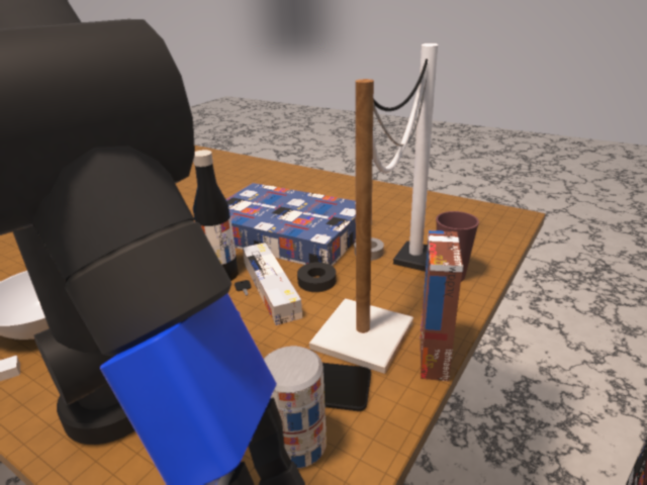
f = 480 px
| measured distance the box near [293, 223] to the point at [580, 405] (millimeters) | 1374 |
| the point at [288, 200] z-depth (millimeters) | 1019 |
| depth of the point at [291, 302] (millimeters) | 730 |
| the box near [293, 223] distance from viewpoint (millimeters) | 921 |
